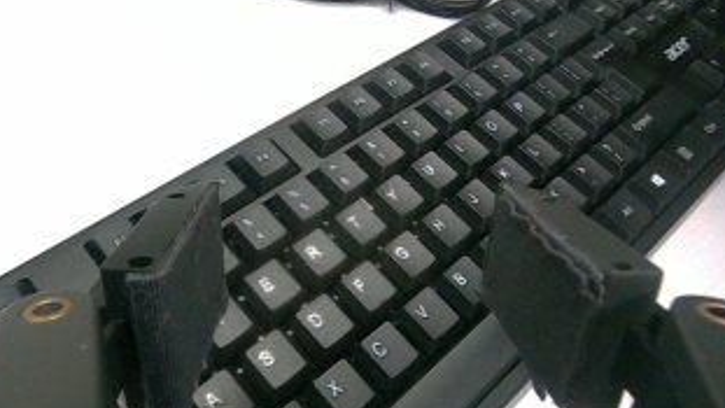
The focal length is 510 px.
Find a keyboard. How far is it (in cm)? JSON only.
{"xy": [583, 96], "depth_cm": 22.1}
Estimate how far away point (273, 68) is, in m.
0.23
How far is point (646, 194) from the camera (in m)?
0.20
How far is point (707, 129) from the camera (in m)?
0.22
